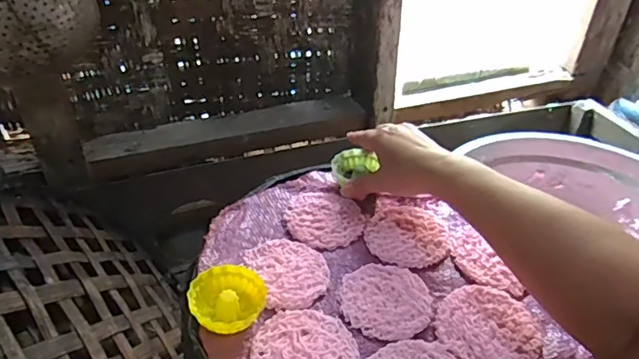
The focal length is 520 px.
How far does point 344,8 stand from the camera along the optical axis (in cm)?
86.4

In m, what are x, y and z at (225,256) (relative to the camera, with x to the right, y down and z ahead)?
(-0.087, 0.071, 0.477)

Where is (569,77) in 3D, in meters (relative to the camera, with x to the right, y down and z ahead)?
(0.517, -0.210, 1.073)

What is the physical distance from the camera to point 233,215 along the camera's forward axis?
1.697 ft

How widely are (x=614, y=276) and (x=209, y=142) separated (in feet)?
2.094

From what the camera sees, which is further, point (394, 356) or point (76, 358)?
point (76, 358)

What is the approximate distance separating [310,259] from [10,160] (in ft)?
1.792

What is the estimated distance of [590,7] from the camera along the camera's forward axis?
39.61 inches

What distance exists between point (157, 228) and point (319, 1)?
451 mm

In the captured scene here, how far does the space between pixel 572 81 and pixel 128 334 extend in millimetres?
984

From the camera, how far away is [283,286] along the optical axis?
0.444m

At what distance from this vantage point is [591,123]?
91.8 cm

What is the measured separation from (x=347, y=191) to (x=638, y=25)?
2.627ft

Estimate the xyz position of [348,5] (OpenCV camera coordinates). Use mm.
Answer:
(48, -290, 860)

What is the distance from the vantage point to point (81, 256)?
0.581 m

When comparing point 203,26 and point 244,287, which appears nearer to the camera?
point 244,287

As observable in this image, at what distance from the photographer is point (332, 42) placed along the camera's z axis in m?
0.905

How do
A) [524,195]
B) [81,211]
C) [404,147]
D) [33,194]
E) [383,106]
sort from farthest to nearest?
[383,106] > [81,211] > [33,194] > [404,147] > [524,195]

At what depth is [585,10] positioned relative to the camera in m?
1.016

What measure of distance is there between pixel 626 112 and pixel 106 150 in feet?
3.188

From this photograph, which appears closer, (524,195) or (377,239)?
(524,195)

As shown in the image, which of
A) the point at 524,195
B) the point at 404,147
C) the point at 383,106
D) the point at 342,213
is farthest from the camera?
the point at 383,106

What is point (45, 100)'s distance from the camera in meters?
0.651
